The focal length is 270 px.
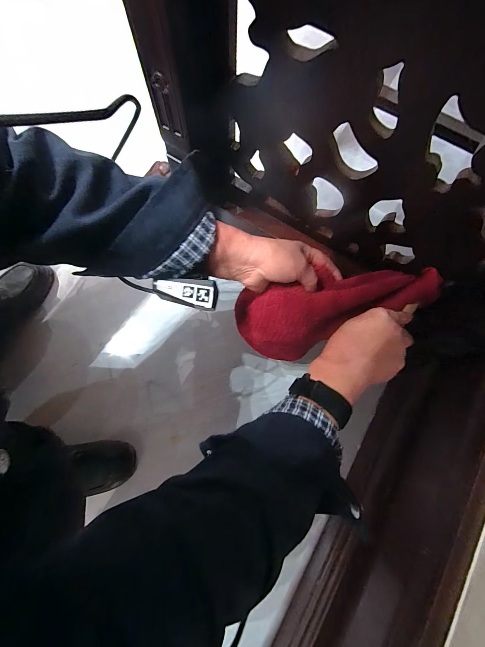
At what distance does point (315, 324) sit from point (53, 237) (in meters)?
0.286

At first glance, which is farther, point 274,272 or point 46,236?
point 274,272

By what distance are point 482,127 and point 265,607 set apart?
0.727 metres

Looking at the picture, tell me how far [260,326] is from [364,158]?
21.9cm

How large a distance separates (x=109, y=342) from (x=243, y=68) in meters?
0.503

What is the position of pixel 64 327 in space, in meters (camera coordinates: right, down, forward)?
(-0.374, 0.008, 0.574)

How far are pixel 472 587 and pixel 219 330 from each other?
0.493 metres

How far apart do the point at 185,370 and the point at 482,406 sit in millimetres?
488

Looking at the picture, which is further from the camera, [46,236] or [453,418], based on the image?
[453,418]

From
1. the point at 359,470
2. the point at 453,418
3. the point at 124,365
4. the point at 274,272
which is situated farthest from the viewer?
the point at 124,365

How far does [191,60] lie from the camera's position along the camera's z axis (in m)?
0.270

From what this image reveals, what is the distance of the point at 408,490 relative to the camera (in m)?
0.411

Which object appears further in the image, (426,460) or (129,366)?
(129,366)

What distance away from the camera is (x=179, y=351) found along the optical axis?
579 millimetres

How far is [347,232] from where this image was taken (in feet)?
1.251

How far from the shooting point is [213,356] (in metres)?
0.576

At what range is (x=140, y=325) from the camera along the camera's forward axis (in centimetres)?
58.2

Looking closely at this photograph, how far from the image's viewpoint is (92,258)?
0.845 feet

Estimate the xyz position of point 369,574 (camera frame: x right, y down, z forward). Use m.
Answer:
(0.184, 0.364, 0.397)

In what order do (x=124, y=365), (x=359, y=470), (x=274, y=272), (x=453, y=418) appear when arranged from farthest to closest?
(x=124, y=365) → (x=359, y=470) → (x=453, y=418) → (x=274, y=272)

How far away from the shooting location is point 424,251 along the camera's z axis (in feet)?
1.108

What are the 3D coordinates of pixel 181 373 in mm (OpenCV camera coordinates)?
(-127, 105, 573)

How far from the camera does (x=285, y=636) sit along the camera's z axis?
448 mm
